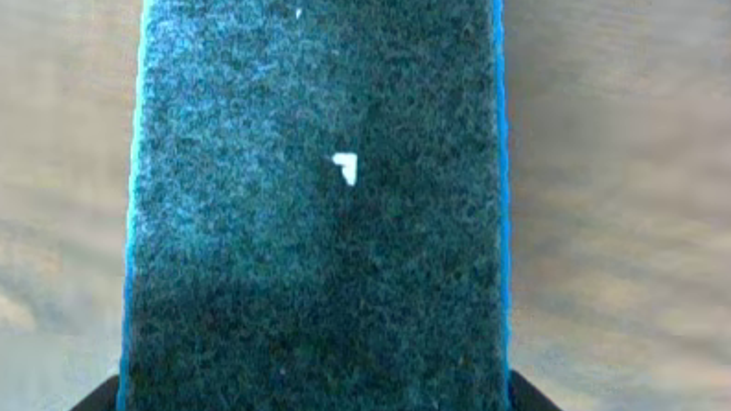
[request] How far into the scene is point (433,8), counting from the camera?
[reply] Close to 88 mm.
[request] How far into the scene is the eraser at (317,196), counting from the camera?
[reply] Close to 81 mm.
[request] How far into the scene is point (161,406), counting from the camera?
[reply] Close to 75 mm.
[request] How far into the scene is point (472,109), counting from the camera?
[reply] Close to 86 mm.
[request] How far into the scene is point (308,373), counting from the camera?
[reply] Close to 78 mm.
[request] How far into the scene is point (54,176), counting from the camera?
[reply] Close to 175 mm.
